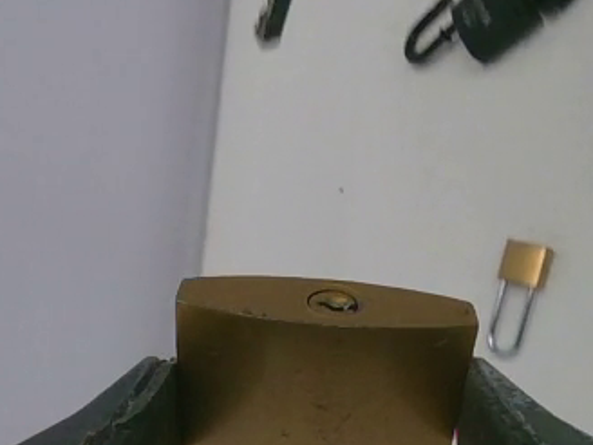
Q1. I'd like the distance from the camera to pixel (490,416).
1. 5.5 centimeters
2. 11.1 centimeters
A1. 2

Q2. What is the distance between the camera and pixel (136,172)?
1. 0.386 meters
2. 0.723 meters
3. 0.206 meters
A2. 2

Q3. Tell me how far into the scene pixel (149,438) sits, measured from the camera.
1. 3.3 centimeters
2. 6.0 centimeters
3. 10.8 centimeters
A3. 3

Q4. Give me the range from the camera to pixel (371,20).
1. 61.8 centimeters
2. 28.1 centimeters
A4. 1

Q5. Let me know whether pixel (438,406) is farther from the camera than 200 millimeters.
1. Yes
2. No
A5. 2

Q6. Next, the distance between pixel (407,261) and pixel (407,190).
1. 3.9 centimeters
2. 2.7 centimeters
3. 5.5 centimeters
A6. 3

